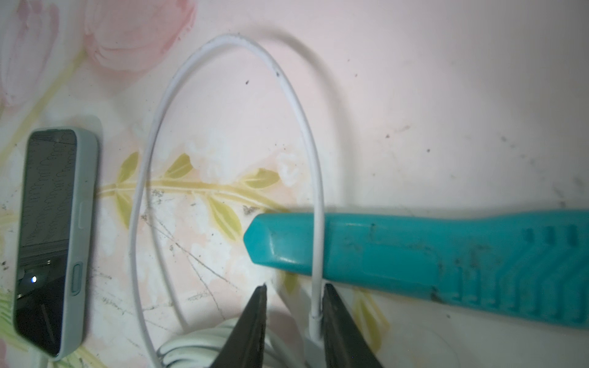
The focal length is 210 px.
1. Find the distance between the surface at (350, 69) and the camera. (Unit: meters) No need to be exact.
0.10m
2. How much distance lies between the surface at (207, 261) and the surface at (298, 43), point to point (meters)? No need to be exact.
0.12m
3. How far is the surface at (116, 21) located from the surface at (475, 268) (meters)? No need to be exact.
0.25m
4. The surface at (430, 106) and the surface at (350, 69): distance (meters)? No need to be exact.
0.04m
5. how far away is the surface at (207, 261) from the camera in this shot
(Unit: meters) No need to be exact.
0.12m
6. Depth reading at the surface at (430, 106) (meters)? No need to be exact.
0.09m
